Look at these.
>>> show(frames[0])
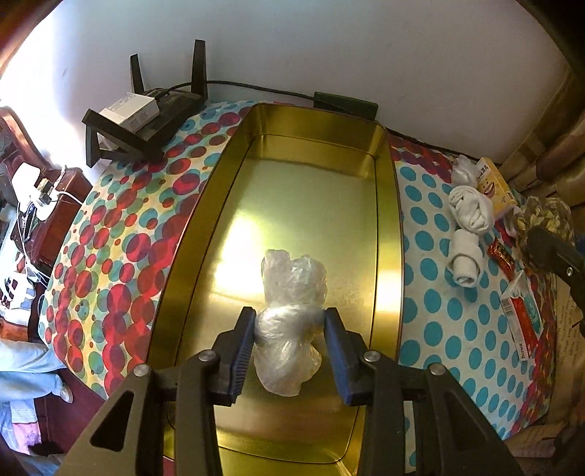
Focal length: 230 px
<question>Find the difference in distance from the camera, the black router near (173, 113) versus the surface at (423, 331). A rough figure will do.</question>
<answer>7 cm</answer>
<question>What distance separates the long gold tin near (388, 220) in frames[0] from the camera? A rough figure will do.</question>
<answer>18 cm</answer>
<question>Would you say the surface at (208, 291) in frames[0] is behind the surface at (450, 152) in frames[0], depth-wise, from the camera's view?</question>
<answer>no</answer>
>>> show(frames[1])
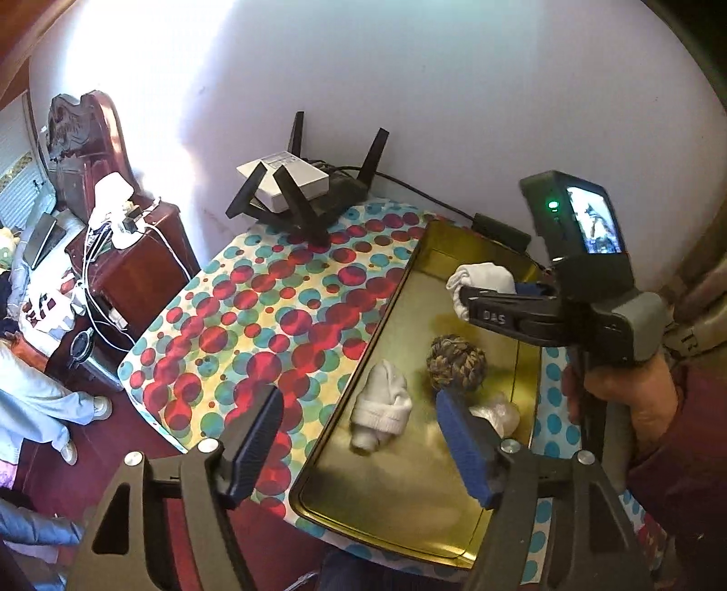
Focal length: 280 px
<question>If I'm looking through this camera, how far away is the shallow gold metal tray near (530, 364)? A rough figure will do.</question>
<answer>23 cm</answer>
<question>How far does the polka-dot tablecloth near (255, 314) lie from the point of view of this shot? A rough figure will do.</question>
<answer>29 cm</answer>
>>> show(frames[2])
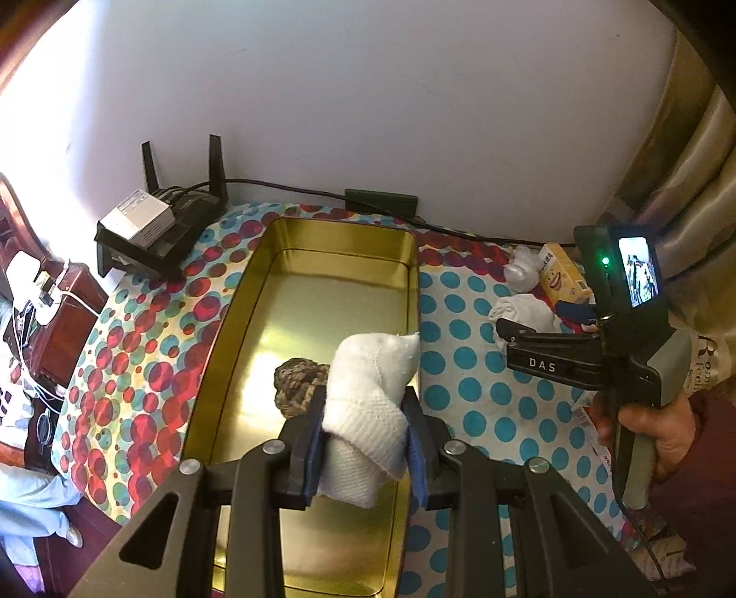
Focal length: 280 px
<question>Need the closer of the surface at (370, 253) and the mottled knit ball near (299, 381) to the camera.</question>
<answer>the mottled knit ball near (299, 381)</answer>
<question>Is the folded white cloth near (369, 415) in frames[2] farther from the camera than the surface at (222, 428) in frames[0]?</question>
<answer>no</answer>
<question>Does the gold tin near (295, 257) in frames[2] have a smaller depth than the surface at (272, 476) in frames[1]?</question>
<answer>no</answer>
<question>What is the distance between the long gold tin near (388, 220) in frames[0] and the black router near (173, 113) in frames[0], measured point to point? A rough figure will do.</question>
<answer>31 cm</answer>
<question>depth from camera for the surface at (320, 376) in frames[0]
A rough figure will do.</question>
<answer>16 cm</answer>
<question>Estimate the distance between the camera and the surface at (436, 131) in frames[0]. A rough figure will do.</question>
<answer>27 cm</answer>
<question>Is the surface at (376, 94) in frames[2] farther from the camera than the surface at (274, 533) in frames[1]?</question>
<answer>no</answer>
